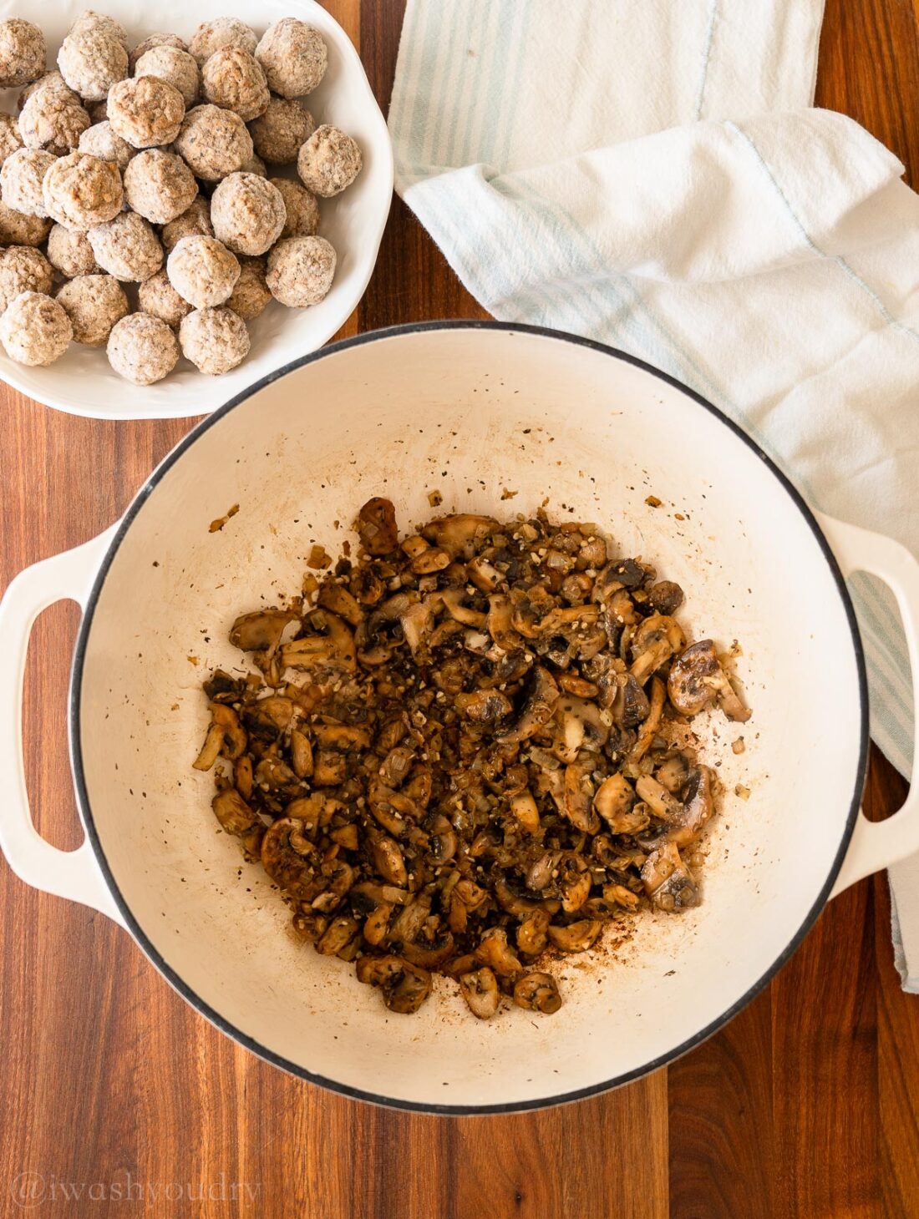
Question: Depth to the breaded meatball at 246,214, please. Roughly is fine.
Answer: Estimated at 52 centimeters.

Question: Please report the distance between the lens and the sliced mushroom at 291,860. Roughly is fine.
Answer: About 54 centimeters from the camera.

Question: Estimate the real-world distance between the breaded meatball at 246,214 and the sliced mushroom at 291,860. Roughly is fine.
Answer: Roughly 22 centimeters.

Question: Quick one: depth of the surface at 718,187? Roughly is fine.
Answer: Somewhere near 56 centimeters.

Question: how far away is the surface at 405,790 from the camera in this shot
Roughly is fine.
Answer: Close to 55 centimeters.

Question: Tell me how far into the scene the surface at 590,70 sits, measured from the camera. Roughly is fine.
Answer: Close to 58 centimeters.

